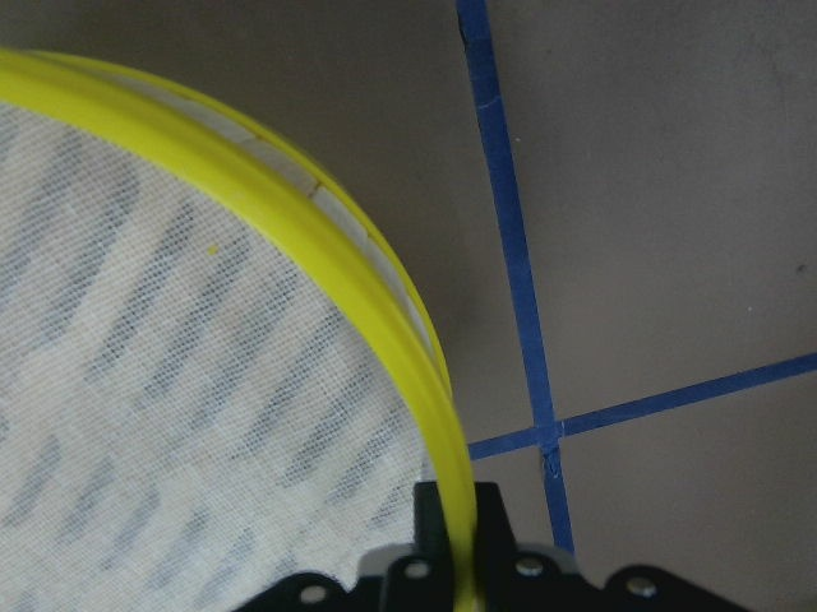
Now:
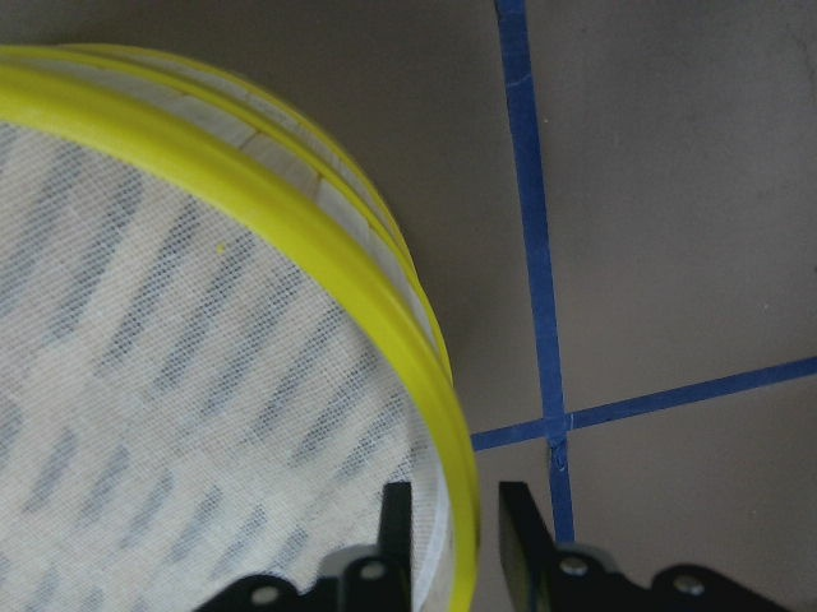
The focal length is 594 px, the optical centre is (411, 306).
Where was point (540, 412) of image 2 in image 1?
[531, 420]
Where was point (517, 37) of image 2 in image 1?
[484, 61]
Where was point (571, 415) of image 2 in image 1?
[561, 422]
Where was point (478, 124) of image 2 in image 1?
[451, 145]
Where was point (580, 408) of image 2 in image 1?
[570, 415]
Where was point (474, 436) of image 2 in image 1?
[469, 449]
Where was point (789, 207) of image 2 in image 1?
[766, 211]
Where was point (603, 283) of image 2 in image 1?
[584, 293]
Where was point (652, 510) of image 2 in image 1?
[650, 513]
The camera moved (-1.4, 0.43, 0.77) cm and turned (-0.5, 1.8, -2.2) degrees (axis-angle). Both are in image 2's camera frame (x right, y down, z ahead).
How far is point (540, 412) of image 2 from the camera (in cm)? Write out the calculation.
In image 1: (531, 420)
Lens distortion: small
With the camera's turn undone = (531, 420) rotated by (0.5, -1.8, 2.2) degrees = (507, 418)
Disparity in x = 507 - 540 = -33 px
Pixels from centre = 507 - 411 = 96 px
Depth = (focal length · move right - pixels from centre · move ahead) / disparity = (594 · (-1.4) - 96 · 0.77) / (-33) = (-831.6 - 73.92) / (-33) = -905.52 / (-33) = 27.4 cm
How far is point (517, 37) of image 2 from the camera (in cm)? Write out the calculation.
In image 1: (484, 61)
Lens distortion: small
With the camera's turn undone = (484, 61) rotated by (0.5, -1.8, 2.2) degrees = (475, 58)
Disparity in x = 475 - 517 = -42 px
Pixels from centre = 475 - 411 = 64 px
Depth = (focal length · move right - pixels from centre · move ahead) / disparity = (594 · (-1.4) - 64 · 0.77) / (-42) = (-831.6 - 49.28) / (-42) = -880.88 / (-42) = 21.0 cm
